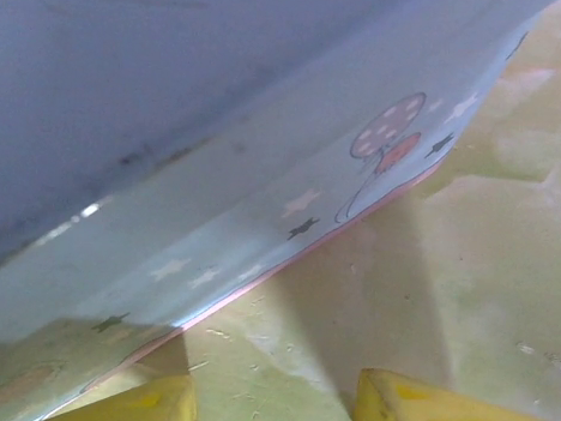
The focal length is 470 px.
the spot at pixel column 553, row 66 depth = 11.3 cm.
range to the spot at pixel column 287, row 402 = 9.6 cm.
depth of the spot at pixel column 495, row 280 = 10.0 cm.
